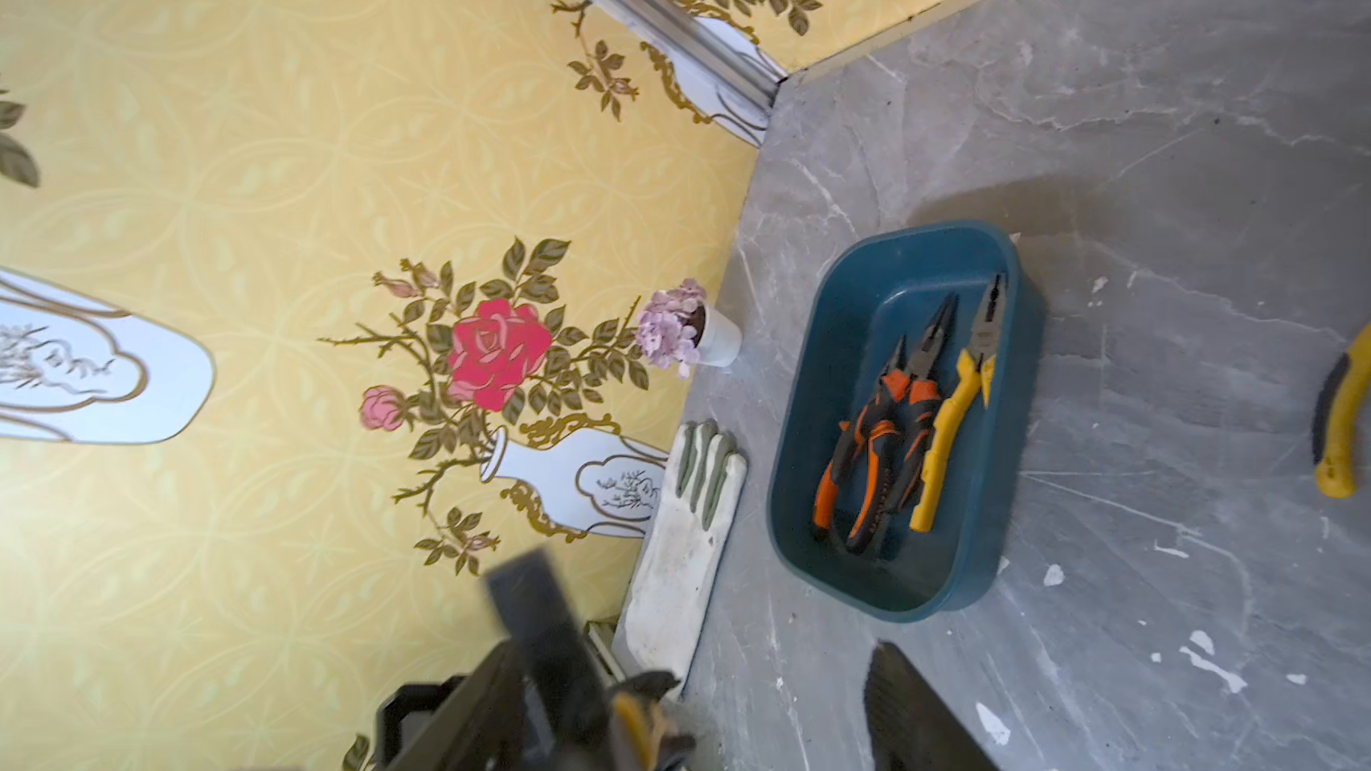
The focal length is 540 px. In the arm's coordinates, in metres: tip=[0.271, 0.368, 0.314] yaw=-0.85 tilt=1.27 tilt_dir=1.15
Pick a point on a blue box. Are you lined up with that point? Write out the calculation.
Blue box: at (862, 313)
Where the gripper would land if it went straight down: (1233, 725)
Offset right in the picture ≈ -0.117 m
Offset up in the picture ≈ 0.279 m
Picture right, in the arm's axes = (cos(yaw), sin(yaw)) = (cos(-0.85), sin(-0.85)) = (0.660, -0.751)
Picture up, in the arm's axes = (-sin(yaw), cos(yaw)) = (0.751, 0.660)
Move = offset right · picture right + offset up · picture up = -0.117 · (0.660, -0.751) + 0.279 · (0.751, 0.660) = (0.132, 0.272) m
New position = tip + move = (0.271, 0.368) + (0.132, 0.272) = (0.403, 0.640) m
Distance to move = √(0.132² + 0.272²) = 0.302 m
Lined up (within 0.02 m)? 0.302 ≥ 0.02, so no
